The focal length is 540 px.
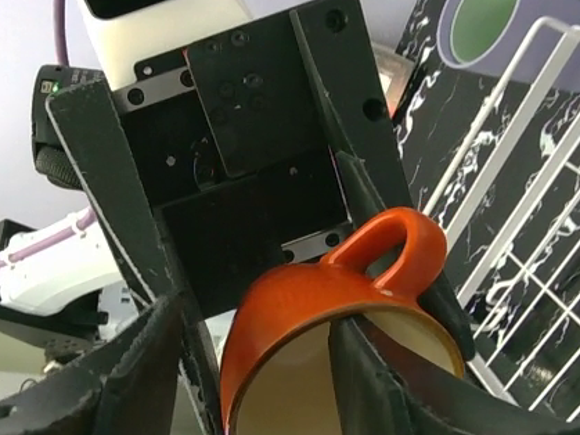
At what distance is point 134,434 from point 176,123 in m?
0.14

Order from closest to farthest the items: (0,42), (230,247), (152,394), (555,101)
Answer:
(152,394) → (230,247) → (555,101) → (0,42)

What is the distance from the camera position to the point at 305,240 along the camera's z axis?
0.22 meters

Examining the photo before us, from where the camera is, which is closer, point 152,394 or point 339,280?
point 152,394

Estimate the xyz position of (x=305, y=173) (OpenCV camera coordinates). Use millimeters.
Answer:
(6, -17, 213)

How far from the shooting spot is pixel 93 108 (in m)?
0.17

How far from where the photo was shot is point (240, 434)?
0.13m

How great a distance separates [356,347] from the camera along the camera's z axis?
0.348 ft

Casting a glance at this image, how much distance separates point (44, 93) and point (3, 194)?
0.58m

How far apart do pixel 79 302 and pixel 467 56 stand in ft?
1.32

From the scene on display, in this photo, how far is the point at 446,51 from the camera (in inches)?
17.88

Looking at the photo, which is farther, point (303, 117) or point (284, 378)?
point (303, 117)

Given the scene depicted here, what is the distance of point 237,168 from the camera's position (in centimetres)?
19.9

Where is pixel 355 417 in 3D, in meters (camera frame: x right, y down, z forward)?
(0.013, 0.039, 0.106)

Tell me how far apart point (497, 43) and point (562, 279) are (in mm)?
201

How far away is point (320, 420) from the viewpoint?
5.48 inches

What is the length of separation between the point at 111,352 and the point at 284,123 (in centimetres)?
12.1

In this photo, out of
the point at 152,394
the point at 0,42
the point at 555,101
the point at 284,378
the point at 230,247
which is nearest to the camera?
the point at 152,394

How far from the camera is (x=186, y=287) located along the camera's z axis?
165mm

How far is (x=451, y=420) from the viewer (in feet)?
0.22

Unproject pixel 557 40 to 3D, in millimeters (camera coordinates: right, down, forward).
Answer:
(190, -125, 398)

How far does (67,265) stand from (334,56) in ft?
0.97

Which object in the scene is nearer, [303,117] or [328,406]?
[328,406]
